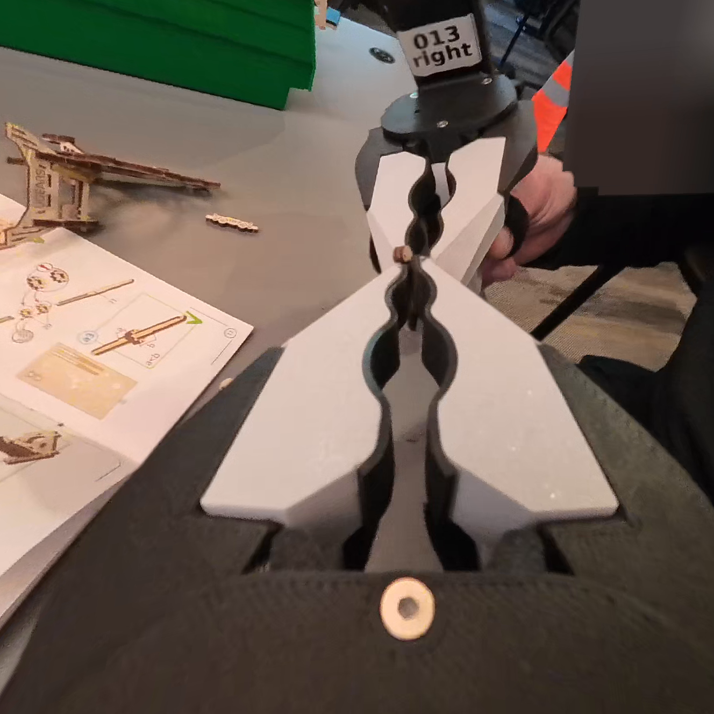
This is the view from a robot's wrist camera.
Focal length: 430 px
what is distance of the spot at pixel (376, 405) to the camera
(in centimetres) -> Its depth is about 8.2 cm.
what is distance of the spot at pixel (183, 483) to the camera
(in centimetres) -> Its depth is about 7.4 cm.
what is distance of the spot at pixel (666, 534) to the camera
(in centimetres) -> Its depth is about 5.8 cm.
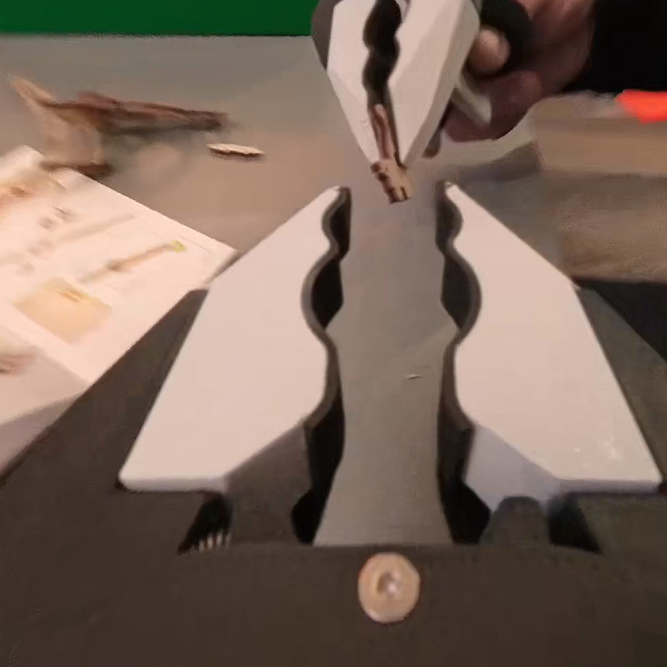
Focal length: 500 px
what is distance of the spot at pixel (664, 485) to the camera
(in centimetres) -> Its depth is about 6.2 cm.
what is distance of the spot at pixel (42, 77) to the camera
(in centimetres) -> Its depth is about 36.2 cm.
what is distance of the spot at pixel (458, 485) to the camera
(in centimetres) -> Its depth is about 20.0 cm.
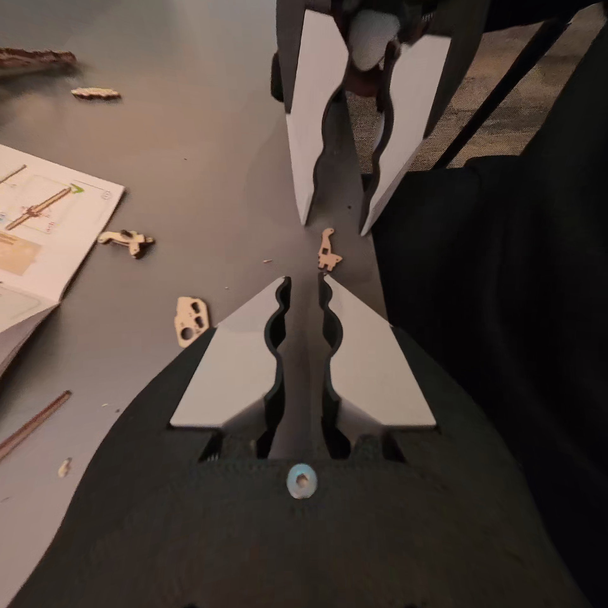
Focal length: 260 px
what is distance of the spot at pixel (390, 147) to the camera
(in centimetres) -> Its depth is about 14.8 cm.
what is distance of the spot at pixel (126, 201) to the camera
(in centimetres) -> Its depth is about 18.0 cm.
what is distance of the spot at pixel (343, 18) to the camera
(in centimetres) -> Its depth is about 13.1 cm.
